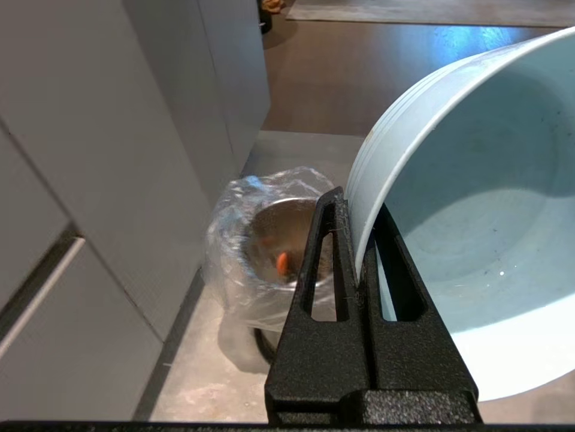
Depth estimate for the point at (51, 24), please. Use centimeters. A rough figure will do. Maybe 43 cm.
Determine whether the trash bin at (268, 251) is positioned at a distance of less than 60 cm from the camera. no
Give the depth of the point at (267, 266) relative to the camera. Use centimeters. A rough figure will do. It's 72 cm away.
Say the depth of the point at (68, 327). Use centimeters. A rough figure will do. 49 cm, roughly.
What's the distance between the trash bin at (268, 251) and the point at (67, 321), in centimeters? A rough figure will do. About 33 cm, straight-line.
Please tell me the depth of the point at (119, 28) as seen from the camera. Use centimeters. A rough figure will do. 54 cm from the camera.
